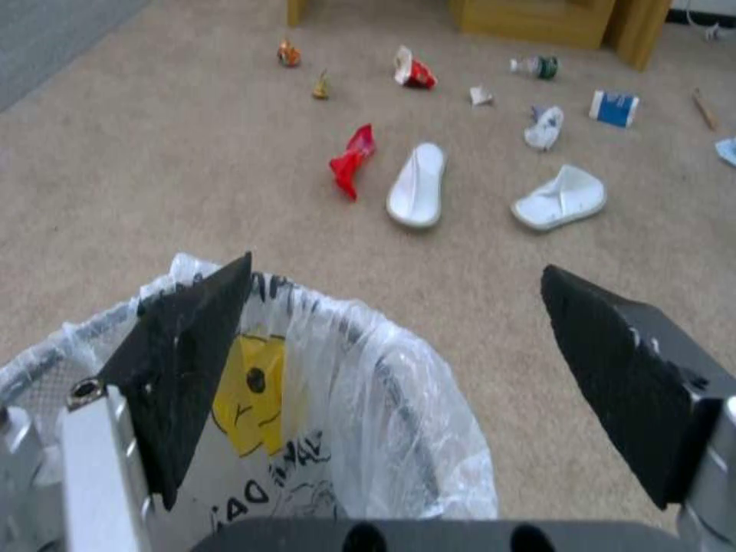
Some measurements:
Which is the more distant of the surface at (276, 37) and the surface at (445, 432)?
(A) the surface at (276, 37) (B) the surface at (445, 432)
(A)
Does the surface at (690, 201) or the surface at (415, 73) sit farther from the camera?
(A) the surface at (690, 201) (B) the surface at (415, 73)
(B)
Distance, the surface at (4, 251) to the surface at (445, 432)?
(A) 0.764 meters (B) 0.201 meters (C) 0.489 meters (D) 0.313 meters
(A)
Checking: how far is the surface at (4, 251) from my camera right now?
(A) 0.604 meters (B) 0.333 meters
(A)
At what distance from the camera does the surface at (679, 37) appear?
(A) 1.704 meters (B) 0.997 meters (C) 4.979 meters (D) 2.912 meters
(A)
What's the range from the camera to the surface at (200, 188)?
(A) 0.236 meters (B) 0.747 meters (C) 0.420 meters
(B)
